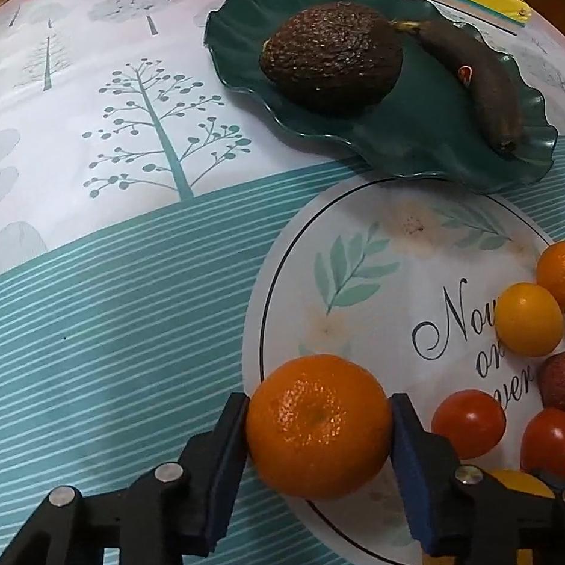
1. If the camera image is displayed rotated a half-turn, which side, left or right, would the large orange at (320, 425) be on relative to the brown banana?
right
2. After flipping this image so left swaps with right, is the brown banana on the right or left?
left
3. Would a depth camera at this viewpoint give the brown banana a greater depth reading than the large orange at (320, 425)?
yes
